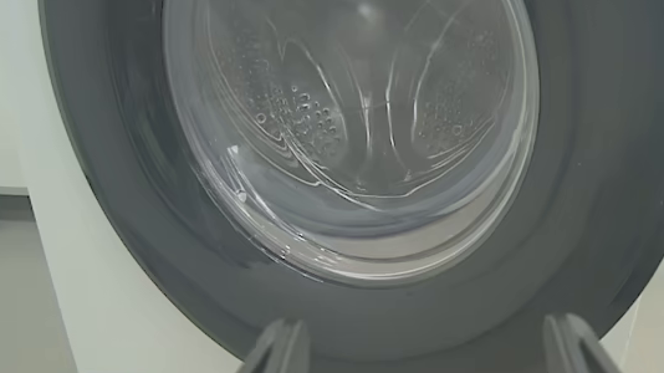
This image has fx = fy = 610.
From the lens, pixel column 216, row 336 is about 20.7 inches away.
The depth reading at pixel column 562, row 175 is 14.2 inches.
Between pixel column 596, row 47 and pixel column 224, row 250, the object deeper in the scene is pixel column 224, row 250.
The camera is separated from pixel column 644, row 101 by 12.4 inches.
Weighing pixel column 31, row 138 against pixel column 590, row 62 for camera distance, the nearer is pixel column 590, row 62.
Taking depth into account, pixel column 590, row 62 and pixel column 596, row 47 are 0.3 inches apart.
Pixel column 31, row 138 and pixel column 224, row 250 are 7.4 inches apart.
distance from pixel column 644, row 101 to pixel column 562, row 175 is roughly 2.6 inches
